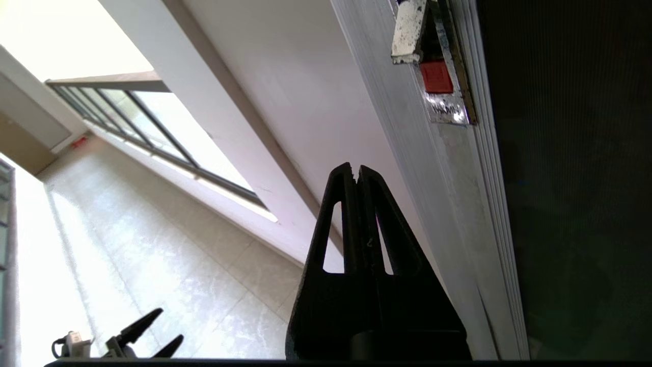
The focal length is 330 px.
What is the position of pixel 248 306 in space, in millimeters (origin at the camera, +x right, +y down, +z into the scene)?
(-479, 743, 1980)

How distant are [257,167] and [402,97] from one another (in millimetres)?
1002

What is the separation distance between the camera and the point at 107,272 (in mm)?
2995

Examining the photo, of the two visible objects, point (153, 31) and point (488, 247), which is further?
point (153, 31)

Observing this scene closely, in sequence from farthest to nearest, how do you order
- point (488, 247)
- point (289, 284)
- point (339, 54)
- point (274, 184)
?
1. point (289, 284)
2. point (274, 184)
3. point (339, 54)
4. point (488, 247)

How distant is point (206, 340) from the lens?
195.3 cm

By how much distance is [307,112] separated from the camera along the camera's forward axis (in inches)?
27.76

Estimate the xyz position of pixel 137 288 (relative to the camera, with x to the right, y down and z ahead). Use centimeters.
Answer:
(-152.0, 83.8, 261.0)

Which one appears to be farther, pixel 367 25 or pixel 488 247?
pixel 488 247

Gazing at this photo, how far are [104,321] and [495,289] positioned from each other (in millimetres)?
3081

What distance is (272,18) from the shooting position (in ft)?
1.82

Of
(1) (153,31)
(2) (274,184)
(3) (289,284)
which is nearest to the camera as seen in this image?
(1) (153,31)

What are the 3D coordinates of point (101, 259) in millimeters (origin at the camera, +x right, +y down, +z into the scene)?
(-2226, 748, 3217)

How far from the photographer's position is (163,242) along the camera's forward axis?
9.496 ft

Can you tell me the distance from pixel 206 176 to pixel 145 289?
3.702ft

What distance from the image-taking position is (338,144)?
71.2 cm

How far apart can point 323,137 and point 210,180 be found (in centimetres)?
159.3

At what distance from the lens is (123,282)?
2773mm

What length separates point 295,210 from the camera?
1195mm

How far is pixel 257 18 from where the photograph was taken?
0.58m

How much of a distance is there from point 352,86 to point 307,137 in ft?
0.89

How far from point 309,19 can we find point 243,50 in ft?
0.83

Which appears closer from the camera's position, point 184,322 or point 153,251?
point 184,322
